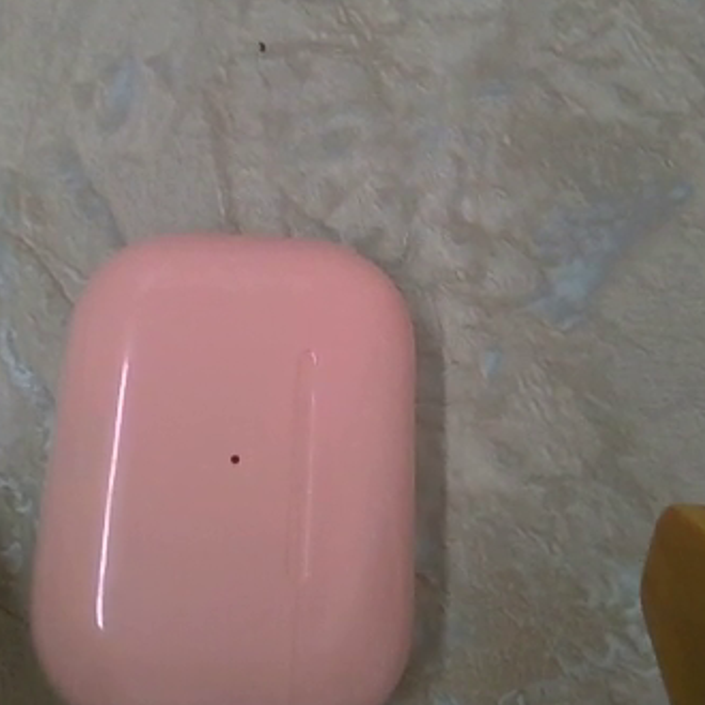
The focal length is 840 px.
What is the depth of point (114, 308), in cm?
10.4
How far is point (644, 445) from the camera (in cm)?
12.0
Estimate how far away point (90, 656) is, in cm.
9.3
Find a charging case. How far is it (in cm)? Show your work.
Position in the image: (231, 481)
Endpoints: (43, 490), (413, 490)
Size in pixels = 413 - 43 = 370 px
Real size: about 4.4 cm
Depth = focal length * real size / size in pixels = 840 * 4.4 / 370 = 10.0 cm
